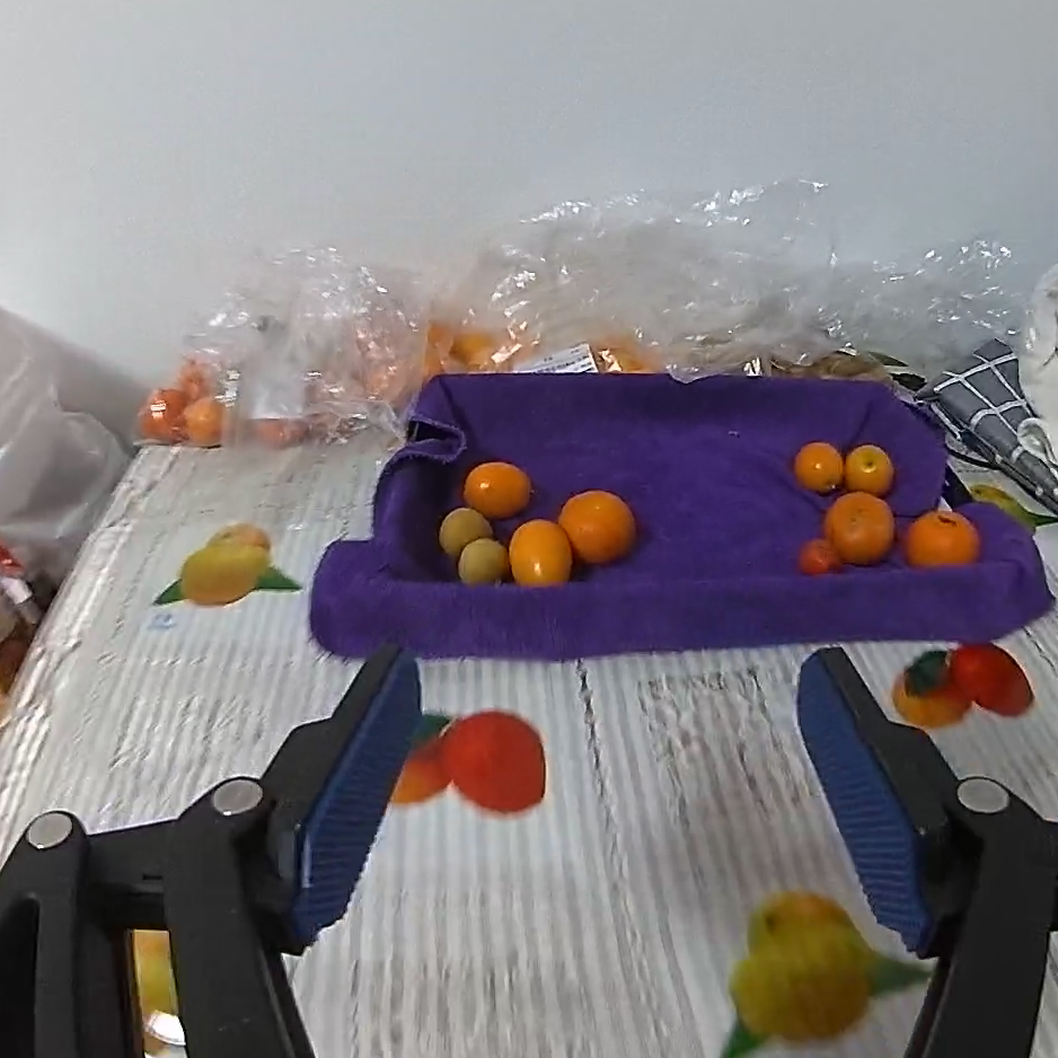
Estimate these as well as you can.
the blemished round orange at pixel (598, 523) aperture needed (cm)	3.5
